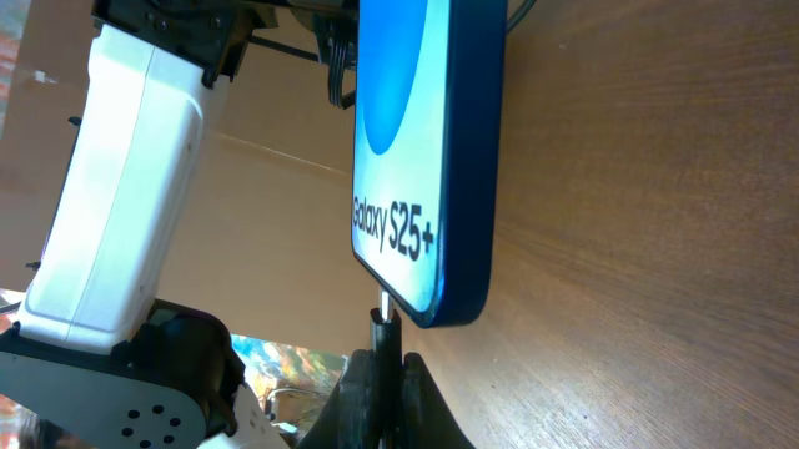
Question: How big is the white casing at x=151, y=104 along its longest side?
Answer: Estimated 0.173 m.

